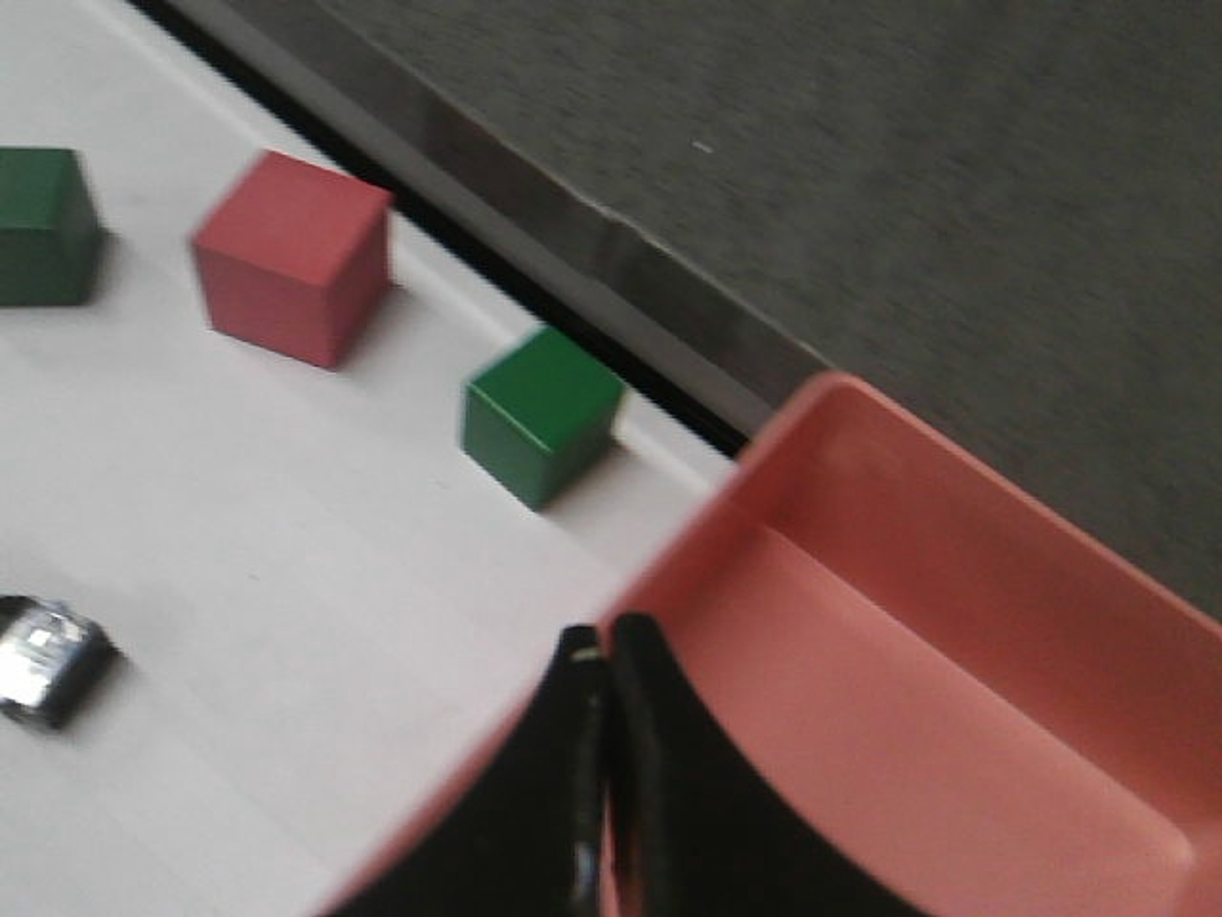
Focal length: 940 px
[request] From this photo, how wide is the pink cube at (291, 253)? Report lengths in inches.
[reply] around 3.2 in
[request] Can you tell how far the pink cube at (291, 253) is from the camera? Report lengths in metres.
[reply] around 0.377 m
